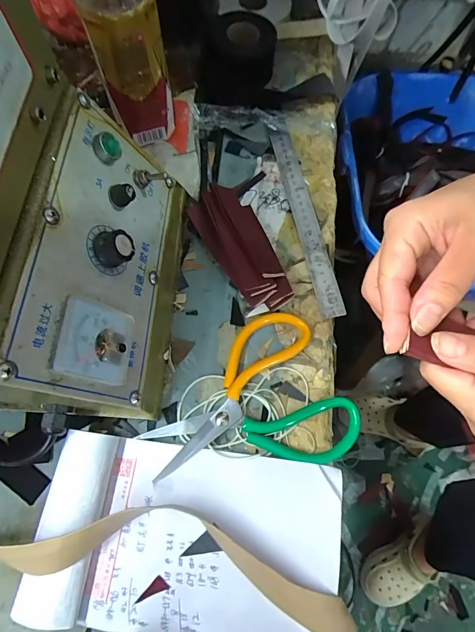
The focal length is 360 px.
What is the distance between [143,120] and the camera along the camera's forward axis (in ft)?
1.201

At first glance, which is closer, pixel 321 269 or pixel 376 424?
pixel 321 269

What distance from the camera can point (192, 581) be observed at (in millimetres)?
272

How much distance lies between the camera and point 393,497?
0.910 meters

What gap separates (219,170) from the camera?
1.364ft

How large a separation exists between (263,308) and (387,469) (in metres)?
0.794

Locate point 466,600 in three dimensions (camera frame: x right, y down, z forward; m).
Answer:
(0.536, 0.668, 0.848)

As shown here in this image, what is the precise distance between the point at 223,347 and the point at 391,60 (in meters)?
1.066

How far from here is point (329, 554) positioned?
0.280 meters

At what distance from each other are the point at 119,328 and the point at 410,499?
960 mm

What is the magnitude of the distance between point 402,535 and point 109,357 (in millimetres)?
921

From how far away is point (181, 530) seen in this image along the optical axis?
28.4 cm

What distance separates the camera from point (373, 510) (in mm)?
894

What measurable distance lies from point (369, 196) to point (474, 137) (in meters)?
0.311

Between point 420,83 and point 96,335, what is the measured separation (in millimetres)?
807

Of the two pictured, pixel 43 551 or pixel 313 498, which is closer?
pixel 43 551

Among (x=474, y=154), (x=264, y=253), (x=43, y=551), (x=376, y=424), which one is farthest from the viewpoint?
(x=376, y=424)

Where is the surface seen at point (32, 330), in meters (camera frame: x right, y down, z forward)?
(-0.115, 0.008, 0.203)

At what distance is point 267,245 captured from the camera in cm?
37.2

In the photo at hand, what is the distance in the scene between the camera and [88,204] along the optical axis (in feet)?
0.822

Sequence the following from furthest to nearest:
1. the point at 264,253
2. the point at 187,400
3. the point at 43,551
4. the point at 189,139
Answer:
the point at 189,139 > the point at 264,253 > the point at 187,400 > the point at 43,551

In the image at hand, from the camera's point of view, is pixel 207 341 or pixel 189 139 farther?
pixel 189 139

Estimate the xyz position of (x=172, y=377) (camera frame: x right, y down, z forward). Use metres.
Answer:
(-0.060, 0.057, 0.335)
